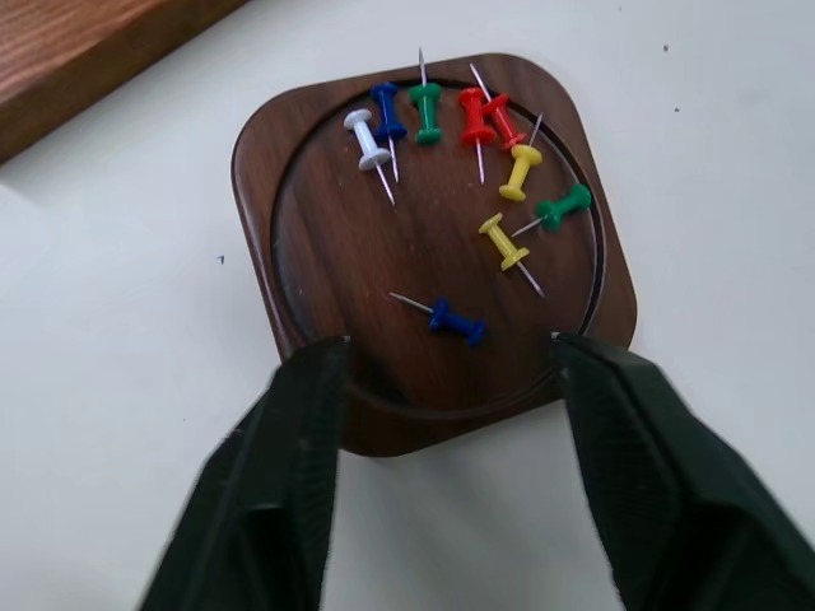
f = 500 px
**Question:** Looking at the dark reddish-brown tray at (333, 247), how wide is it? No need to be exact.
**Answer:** 0.09 meters

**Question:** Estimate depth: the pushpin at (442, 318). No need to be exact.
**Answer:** 0.12 meters

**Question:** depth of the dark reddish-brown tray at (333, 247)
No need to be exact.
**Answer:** 0.12 meters

